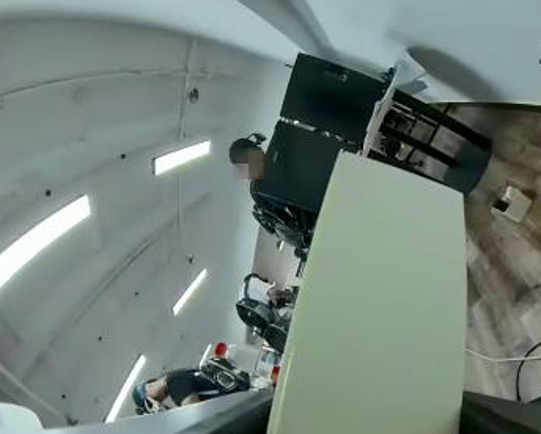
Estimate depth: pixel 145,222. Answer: 148.1 in
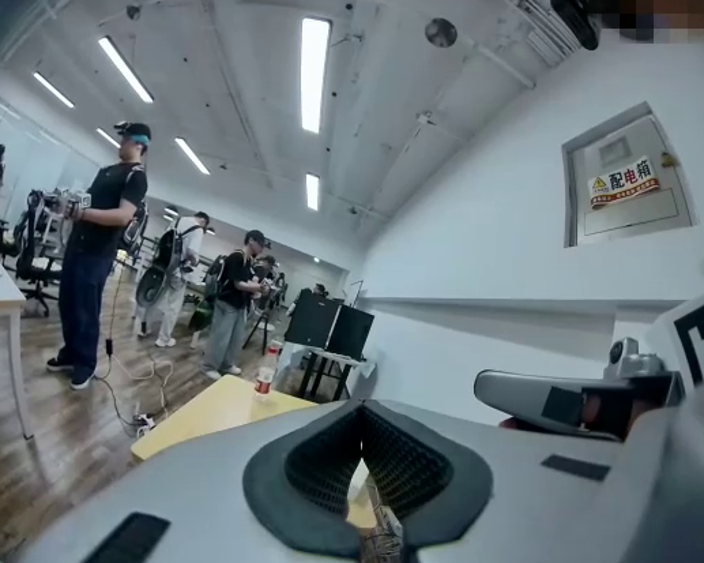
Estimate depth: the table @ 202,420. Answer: 18.8 in
